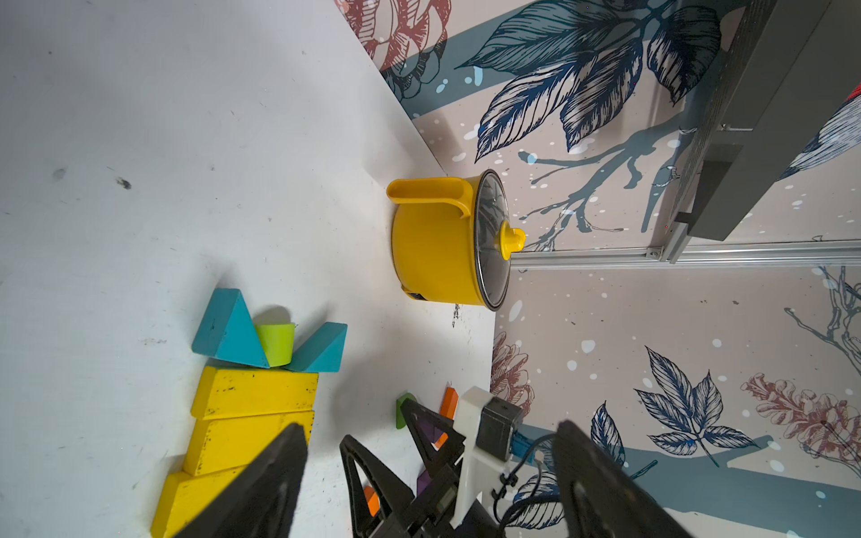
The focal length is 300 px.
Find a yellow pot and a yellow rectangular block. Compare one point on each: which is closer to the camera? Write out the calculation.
Yellow pot: at (455, 241), depth ≈ 34.4 cm
Yellow rectangular block: at (189, 492), depth ≈ 18.2 cm
Comparison: 18.2 < 34.4
Answer: yellow rectangular block
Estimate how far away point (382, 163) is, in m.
0.387
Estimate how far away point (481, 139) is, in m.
0.526
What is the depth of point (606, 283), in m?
0.815
